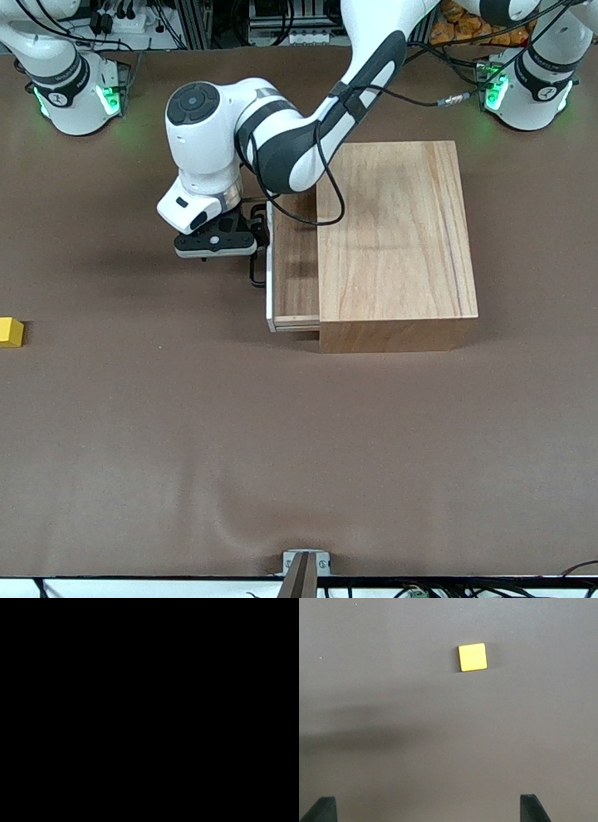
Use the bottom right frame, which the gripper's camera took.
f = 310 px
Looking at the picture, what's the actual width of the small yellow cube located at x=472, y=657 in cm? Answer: 5.4 cm
